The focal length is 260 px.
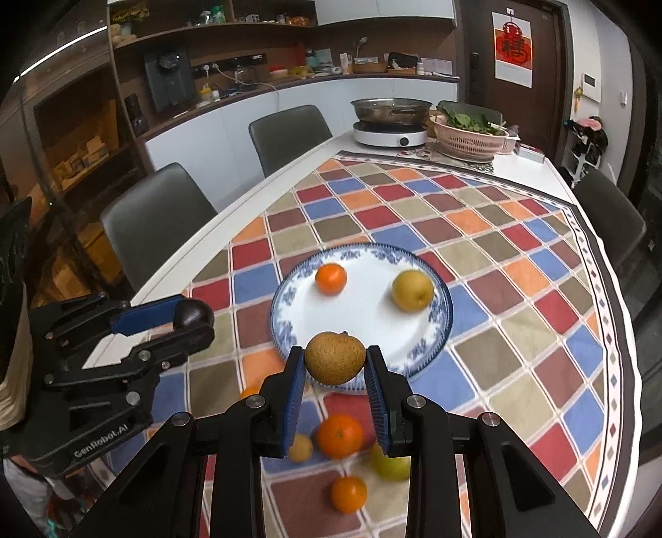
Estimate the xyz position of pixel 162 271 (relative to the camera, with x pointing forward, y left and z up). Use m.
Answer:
(0.419, 0.338, 0.027)

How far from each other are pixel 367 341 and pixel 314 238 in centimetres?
21.2

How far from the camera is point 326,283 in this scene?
30.9 cm

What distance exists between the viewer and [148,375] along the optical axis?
9.0cm

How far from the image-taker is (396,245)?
0.383 metres

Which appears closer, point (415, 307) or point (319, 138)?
point (415, 307)

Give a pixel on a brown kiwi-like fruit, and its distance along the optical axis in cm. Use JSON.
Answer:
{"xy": [335, 358], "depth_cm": 10.9}

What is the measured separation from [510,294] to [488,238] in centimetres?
12.4

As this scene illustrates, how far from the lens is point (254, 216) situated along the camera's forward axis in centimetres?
50.0

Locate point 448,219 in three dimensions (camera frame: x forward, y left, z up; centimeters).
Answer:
(41.8, -20.5, 11.9)

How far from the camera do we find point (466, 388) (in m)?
0.224

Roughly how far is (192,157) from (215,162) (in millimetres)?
127

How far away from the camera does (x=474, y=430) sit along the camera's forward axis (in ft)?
0.211

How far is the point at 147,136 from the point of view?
0.631 metres

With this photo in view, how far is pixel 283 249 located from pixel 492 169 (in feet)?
2.057

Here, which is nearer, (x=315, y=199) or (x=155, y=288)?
(x=155, y=288)

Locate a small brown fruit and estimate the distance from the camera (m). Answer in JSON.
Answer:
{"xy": [300, 447], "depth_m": 0.187}

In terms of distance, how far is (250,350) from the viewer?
0.287 metres

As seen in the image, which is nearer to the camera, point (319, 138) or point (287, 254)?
point (287, 254)
